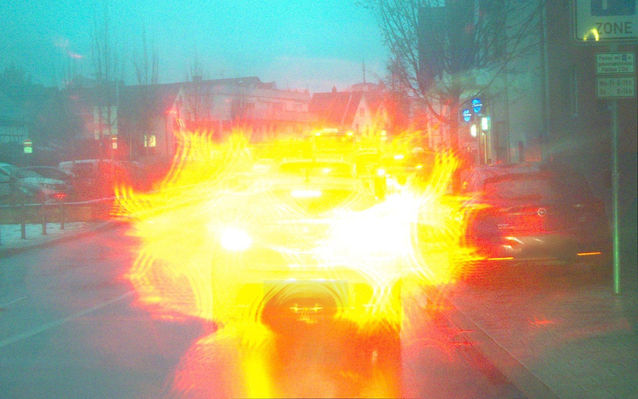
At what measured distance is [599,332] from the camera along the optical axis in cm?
1007

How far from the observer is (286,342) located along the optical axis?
9.54m

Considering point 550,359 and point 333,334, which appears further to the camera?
point 333,334

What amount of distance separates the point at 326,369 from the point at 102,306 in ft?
13.2

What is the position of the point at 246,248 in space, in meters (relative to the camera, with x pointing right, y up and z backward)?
(-0.60, -0.45, -9.75)

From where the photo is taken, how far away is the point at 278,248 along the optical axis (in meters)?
9.66

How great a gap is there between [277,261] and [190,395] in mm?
2096

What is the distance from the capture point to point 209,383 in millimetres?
8314

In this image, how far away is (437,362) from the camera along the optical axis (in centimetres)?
914

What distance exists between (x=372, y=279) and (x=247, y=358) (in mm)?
1245

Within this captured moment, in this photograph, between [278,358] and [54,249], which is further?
[54,249]

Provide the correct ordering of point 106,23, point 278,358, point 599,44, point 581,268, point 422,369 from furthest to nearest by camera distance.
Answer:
point 106,23
point 581,268
point 599,44
point 278,358
point 422,369

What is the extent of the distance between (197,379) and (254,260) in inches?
60.9

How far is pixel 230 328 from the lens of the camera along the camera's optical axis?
965 cm

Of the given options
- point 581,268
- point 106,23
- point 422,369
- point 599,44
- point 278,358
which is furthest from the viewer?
point 106,23

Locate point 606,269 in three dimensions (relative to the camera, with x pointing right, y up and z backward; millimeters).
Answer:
(3349, -853, -13181)

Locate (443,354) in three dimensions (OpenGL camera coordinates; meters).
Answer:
(1.06, -1.32, -9.52)

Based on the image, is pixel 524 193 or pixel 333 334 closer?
pixel 333 334

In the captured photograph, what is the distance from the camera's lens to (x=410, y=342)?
9599 mm

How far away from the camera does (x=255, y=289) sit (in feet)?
31.6

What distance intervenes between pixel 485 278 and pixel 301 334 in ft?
14.1

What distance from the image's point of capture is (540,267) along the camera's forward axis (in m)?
13.2

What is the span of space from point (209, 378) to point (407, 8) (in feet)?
37.2
